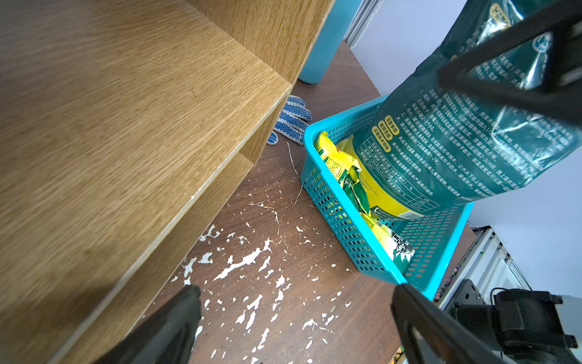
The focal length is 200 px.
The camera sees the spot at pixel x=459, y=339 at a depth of 0.061 m.
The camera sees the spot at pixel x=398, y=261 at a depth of 0.301 m.
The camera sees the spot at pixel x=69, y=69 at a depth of 0.124 m.
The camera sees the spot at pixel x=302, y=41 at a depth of 0.177 m.
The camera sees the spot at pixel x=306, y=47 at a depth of 0.179 m.
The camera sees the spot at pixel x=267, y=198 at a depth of 0.336 m.
